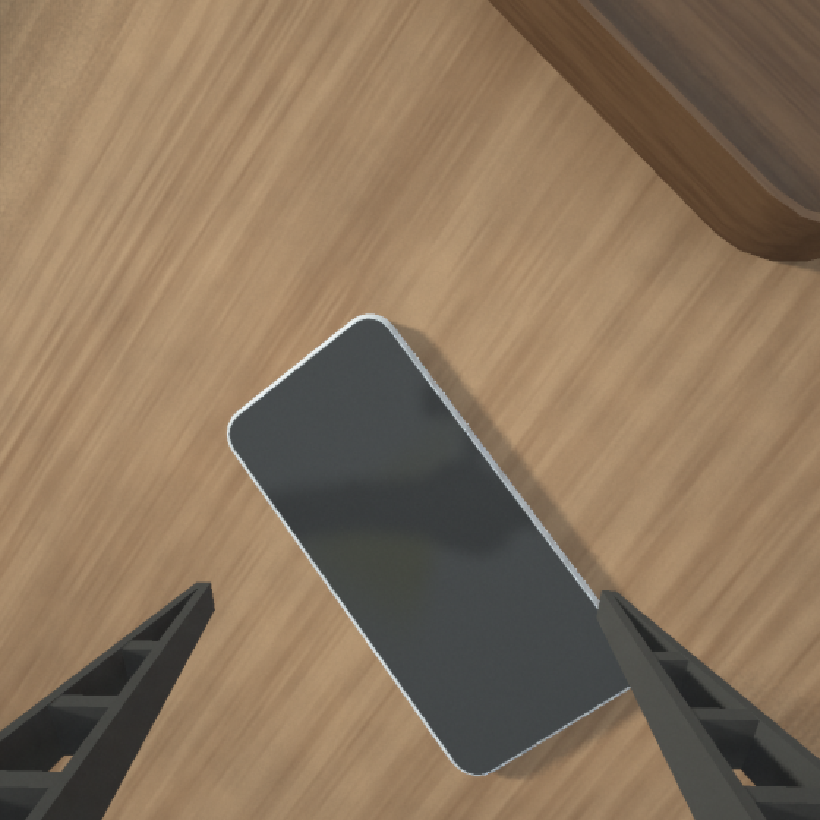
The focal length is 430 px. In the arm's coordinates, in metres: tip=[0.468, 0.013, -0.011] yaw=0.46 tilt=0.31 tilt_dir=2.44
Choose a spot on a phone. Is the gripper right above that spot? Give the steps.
Phone: at (428, 546)
Spot straight below the gripper: (427, 527)
Offset right in the picture ≈ 0.000 m
Offset up in the picture ≈ -0.007 m
Picture right, in the arm's axes = (cos(yaw), sin(yaw)) = (cos(0.46), sin(0.46)) = (0.896, 0.444)
Picture up, in the arm's axes = (-sin(yaw), cos(yaw)) = (-0.444, 0.896)
Move = offset right * picture right + offset up * picture up = 0.000 * (0.896, 0.444) + (-0.007) * (-0.444, 0.896) = (0.003, -0.006) m
Goal = tip + move = (0.468, 0.013) + (0.003, -0.006) = (0.471, 0.007) m
Distance to move = sqrt(0.003^2 + (-0.006)^2) = 0.007 m
Lined up (within 0.02 m)? 0.007 < 0.02, so yes
